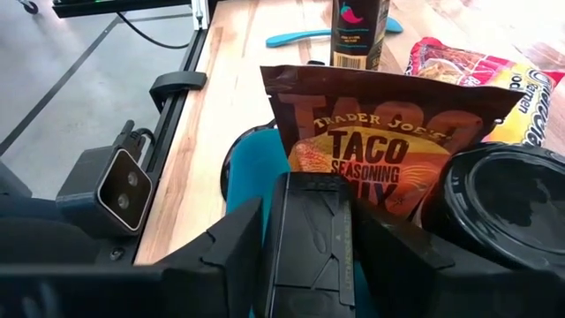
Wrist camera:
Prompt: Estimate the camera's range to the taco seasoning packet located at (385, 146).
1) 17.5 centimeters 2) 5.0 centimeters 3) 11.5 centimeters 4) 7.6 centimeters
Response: 3

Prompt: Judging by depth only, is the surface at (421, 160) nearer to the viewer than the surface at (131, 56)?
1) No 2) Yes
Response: 2

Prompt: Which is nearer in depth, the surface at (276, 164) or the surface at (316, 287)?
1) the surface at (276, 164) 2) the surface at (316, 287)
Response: 2

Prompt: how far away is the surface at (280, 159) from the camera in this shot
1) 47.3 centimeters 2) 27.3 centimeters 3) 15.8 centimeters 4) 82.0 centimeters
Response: 3

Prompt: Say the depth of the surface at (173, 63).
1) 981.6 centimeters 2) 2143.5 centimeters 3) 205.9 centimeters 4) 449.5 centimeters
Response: 3

